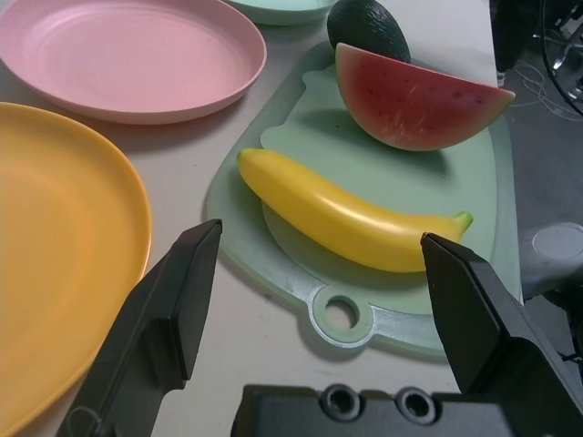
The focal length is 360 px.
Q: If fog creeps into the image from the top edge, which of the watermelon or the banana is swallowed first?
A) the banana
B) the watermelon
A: B
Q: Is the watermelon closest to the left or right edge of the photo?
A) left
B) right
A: B
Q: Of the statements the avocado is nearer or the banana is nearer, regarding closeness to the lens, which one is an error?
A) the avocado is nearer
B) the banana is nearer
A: A
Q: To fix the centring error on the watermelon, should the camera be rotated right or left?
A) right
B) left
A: A
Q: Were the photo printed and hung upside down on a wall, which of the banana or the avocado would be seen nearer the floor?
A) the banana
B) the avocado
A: B
